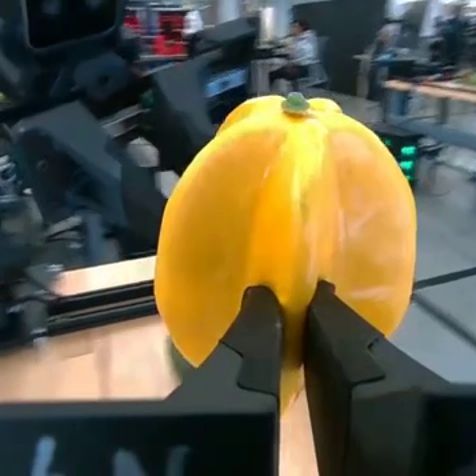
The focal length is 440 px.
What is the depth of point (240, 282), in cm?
10.9
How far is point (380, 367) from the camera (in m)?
0.065
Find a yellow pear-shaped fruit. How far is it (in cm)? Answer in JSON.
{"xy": [290, 215], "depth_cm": 9.6}
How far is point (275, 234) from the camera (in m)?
0.098
